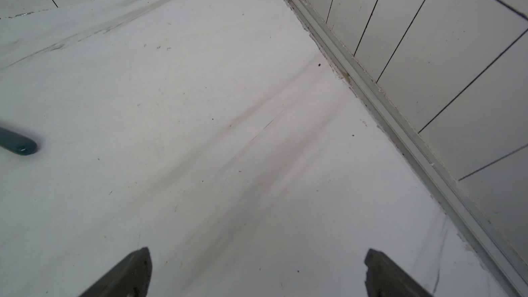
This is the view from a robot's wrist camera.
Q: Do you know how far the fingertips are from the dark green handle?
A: 9.6 in from the fingertips.
